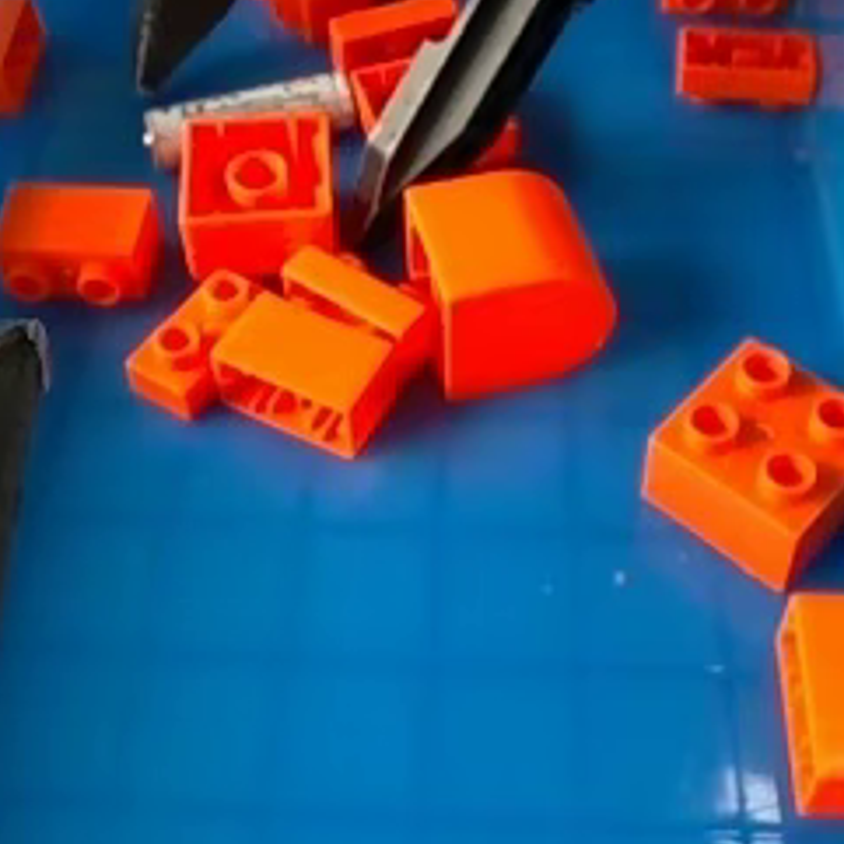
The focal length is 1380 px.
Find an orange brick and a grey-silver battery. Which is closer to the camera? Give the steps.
Orange brick: at (765, 460), depth: about 22.2 cm
Grey-silver battery: at (320, 92), depth: about 30.0 cm
Comparison: 22.2 < 30.0
Closer: orange brick
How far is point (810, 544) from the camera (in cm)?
22.4
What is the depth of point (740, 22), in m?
0.328
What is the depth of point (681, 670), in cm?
22.1
